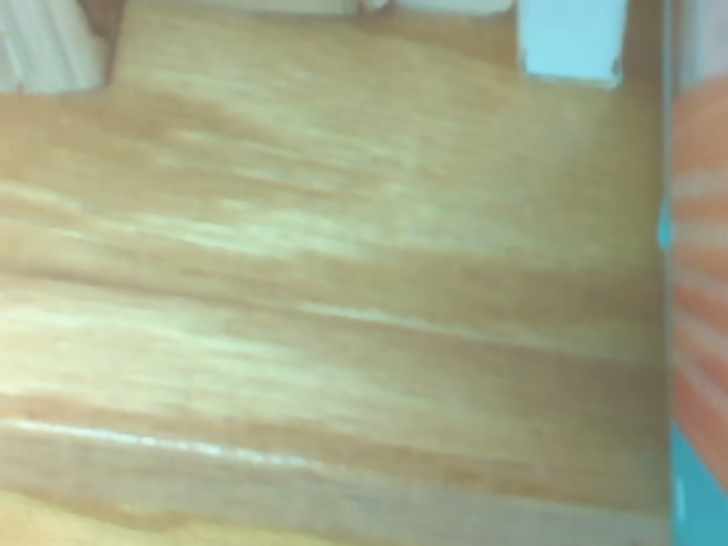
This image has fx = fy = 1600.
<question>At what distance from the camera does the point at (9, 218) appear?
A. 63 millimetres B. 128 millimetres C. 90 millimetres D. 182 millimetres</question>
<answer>D.</answer>
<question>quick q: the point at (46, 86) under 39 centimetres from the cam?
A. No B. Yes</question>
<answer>B.</answer>
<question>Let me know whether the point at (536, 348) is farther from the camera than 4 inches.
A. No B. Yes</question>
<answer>B.</answer>
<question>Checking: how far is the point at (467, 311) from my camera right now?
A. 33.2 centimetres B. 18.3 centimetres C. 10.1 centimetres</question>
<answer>B.</answer>
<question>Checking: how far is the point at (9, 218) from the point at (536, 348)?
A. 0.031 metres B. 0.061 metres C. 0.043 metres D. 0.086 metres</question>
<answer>B.</answer>
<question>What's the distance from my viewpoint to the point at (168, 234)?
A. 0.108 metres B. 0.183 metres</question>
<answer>B.</answer>
